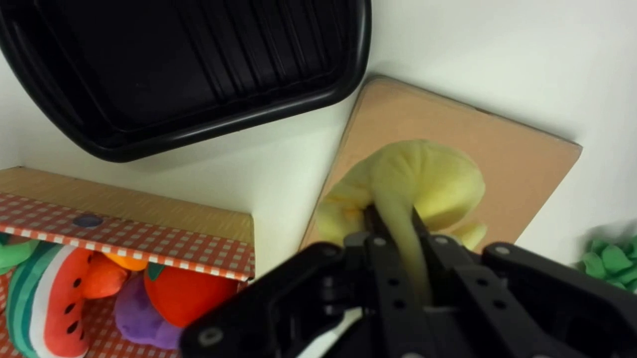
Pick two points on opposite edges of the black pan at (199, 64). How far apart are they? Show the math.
Actual size ≈ 24.8 cm
Edges: (19, 81), (360, 81)
Apparent size = 360 - 19 = 341 px
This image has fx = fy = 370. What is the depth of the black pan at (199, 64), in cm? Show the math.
Depth = focal length · actual size / apparent size = 370 · 24.8 / 341 = 26.9 cm
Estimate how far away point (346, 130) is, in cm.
28.8
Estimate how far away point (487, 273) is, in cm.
10.1
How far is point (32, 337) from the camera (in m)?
0.289
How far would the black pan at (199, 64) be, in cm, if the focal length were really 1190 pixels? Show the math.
Depth = focal length · actual size / apparent size = 1190 · 24.8 / 341 = 86.5 cm
